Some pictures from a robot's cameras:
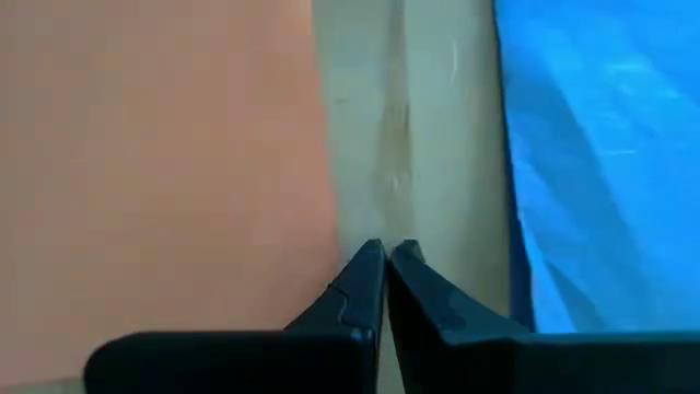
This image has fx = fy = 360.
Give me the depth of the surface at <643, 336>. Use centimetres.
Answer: 3.7 centimetres
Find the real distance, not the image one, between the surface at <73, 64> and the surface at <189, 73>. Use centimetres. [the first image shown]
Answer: 4.1 centimetres
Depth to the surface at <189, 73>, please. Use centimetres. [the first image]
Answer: 12.5 centimetres
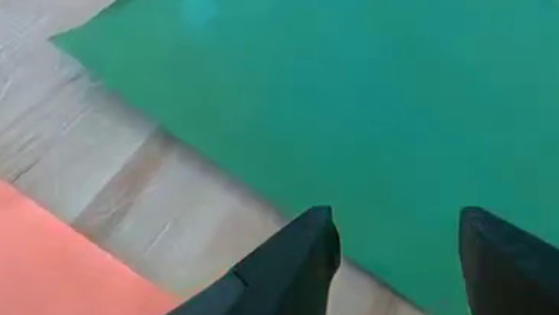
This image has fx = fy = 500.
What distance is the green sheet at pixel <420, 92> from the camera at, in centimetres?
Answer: 25.0 centimetres
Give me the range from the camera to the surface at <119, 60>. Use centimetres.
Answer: 22.6 centimetres
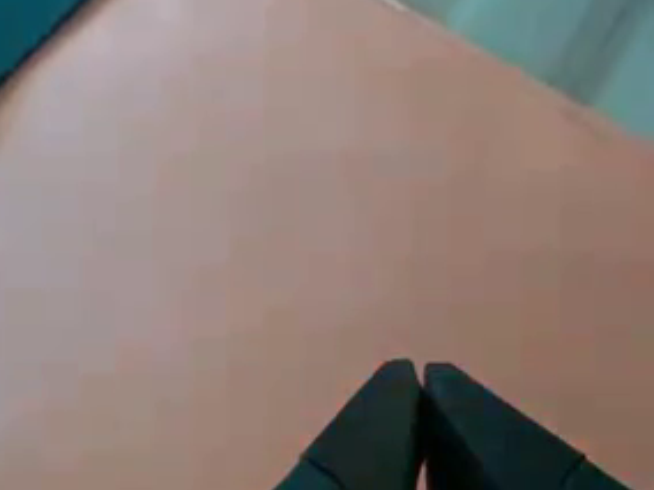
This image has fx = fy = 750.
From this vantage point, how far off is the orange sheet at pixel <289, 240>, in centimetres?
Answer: 16.9 centimetres
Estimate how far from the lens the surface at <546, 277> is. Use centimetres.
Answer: 15.4 centimetres
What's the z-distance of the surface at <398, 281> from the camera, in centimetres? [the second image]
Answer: 20.8 centimetres
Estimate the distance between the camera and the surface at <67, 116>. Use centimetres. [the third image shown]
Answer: 18.7 centimetres
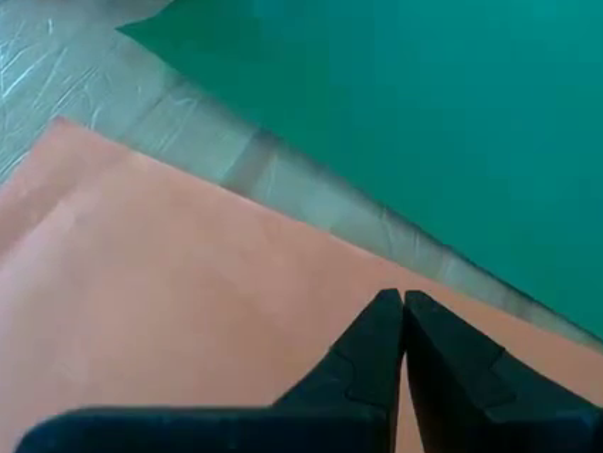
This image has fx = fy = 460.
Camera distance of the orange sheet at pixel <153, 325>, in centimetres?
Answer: 15.8 centimetres
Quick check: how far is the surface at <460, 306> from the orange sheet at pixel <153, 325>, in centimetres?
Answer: 10.7 centimetres
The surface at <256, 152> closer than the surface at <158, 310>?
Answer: no
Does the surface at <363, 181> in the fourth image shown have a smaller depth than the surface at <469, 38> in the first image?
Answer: no
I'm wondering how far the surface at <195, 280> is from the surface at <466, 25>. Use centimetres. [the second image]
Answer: 20.4 centimetres
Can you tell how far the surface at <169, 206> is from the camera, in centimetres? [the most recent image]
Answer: 17.5 centimetres
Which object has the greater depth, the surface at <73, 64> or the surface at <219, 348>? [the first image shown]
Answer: the surface at <73, 64>
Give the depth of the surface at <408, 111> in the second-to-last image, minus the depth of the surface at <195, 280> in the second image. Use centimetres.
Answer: -2.8 centimetres
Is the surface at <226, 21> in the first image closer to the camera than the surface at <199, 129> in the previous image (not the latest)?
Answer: yes
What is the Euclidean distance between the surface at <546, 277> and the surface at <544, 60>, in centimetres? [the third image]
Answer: 4.7 centimetres
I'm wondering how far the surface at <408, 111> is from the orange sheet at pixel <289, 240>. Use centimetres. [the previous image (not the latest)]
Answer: 3.9 centimetres
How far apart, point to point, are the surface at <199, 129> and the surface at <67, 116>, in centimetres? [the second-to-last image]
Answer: 3.6 centimetres
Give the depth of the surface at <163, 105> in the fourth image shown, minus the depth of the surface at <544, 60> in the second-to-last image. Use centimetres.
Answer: 3.0 centimetres
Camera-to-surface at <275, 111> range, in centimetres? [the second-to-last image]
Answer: 17.5 centimetres
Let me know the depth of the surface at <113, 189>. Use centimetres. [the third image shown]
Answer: 18.1 centimetres
